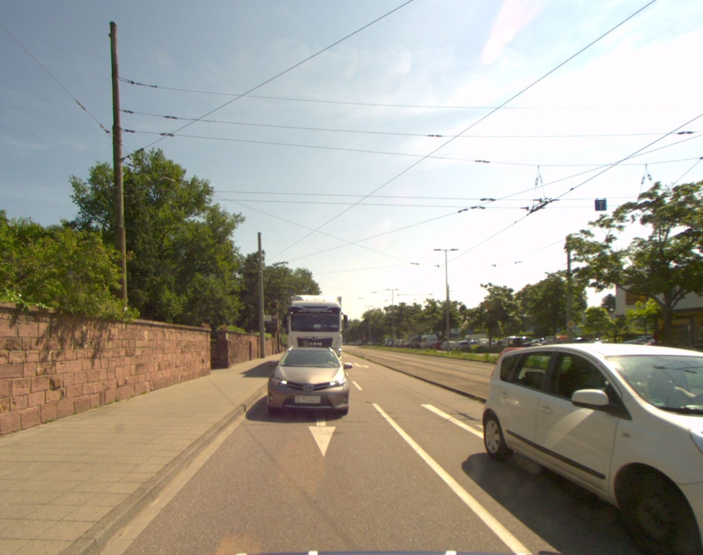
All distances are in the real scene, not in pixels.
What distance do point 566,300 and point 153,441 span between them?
53685mm

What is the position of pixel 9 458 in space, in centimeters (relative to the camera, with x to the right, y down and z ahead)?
(-451, 235, 462)

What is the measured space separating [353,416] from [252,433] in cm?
266

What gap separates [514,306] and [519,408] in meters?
50.0

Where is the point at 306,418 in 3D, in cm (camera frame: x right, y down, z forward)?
(-101, 305, 835)

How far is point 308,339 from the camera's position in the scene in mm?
17015

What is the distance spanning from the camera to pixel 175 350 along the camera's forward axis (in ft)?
40.8

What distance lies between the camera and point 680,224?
89.0ft

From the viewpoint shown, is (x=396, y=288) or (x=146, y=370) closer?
(x=146, y=370)

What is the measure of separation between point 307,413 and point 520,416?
546 cm

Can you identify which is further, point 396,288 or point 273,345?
point 396,288

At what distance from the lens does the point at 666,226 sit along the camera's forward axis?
30.6m

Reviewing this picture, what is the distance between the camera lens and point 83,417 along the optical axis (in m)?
7.11

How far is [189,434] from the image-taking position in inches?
248

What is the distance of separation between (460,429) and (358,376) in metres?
11.7

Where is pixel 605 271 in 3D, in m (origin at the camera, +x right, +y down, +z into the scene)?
(17.26, -0.04, 30.42)

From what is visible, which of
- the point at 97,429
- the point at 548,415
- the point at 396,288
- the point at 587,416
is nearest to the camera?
the point at 587,416

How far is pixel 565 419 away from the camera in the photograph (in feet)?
12.7

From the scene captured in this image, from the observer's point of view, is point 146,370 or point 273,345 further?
point 273,345

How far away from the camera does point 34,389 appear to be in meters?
5.93

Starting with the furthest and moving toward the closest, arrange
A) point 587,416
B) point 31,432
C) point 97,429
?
point 97,429 → point 31,432 → point 587,416

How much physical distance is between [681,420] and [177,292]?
118 ft

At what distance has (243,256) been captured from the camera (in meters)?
54.7
